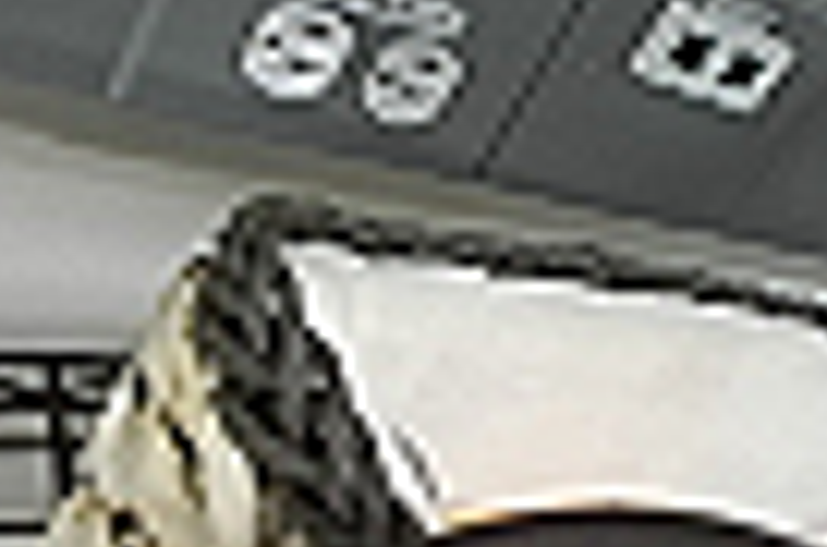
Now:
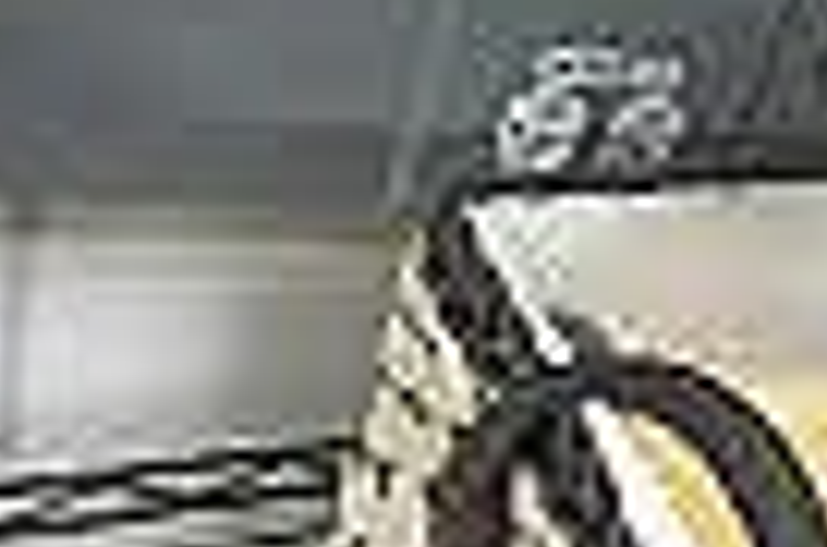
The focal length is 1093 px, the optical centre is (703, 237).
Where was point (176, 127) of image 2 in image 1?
out of view
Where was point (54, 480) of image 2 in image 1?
out of view
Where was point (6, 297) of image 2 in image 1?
out of view
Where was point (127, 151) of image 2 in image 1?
out of view
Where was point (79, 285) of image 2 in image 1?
out of view
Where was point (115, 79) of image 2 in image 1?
out of view
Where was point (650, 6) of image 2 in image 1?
out of view
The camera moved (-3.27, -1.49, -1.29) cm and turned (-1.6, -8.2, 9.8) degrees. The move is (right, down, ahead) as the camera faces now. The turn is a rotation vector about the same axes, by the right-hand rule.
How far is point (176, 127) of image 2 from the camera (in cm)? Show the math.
Same point in image 1: out of view, so can't triangulate
Depth ≈ 32.1 cm
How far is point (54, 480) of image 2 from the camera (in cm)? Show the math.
Same point in image 1: out of view, so can't triangulate
Depth ≈ 42.7 cm
